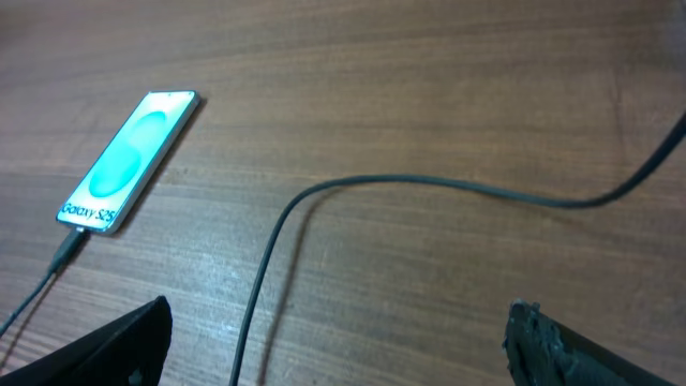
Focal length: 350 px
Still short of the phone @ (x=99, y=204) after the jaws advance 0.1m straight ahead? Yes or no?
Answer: yes
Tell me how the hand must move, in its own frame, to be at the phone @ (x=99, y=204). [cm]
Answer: It's 18.8cm to the left, 4.9cm down and 16.7cm forward in the gripper's frame.
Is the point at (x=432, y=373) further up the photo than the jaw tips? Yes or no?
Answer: No.
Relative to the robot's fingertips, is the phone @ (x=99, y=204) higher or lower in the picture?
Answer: The phone @ (x=99, y=204) is higher in the picture.
